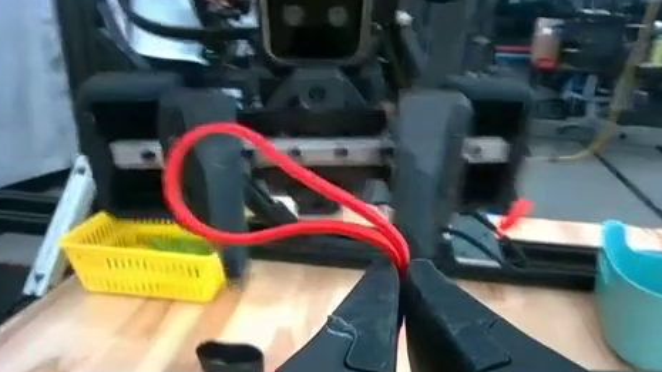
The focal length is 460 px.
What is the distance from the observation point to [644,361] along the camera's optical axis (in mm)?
349

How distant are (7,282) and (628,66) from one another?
14.138ft

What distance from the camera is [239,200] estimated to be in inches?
5.76

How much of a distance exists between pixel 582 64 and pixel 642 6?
24.87 inches

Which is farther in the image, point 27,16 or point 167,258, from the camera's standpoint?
point 27,16

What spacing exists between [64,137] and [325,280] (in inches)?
116.84

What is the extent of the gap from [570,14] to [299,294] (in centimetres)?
406.1

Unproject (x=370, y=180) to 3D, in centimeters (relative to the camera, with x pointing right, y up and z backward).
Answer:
(1.9, 0.3, -21.5)

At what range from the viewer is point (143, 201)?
20.4 cm

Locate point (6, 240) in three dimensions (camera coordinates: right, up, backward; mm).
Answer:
(-383, -65, -570)

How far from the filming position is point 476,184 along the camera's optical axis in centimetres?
21.2

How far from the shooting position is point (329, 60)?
20.0 centimetres

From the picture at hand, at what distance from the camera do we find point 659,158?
12.323 feet

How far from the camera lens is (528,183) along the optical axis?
3.173 metres

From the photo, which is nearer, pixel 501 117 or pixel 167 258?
pixel 501 117

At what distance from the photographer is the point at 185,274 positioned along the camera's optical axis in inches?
17.14

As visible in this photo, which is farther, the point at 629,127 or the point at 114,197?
the point at 629,127

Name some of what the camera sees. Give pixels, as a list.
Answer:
- red rubber band [284,207]
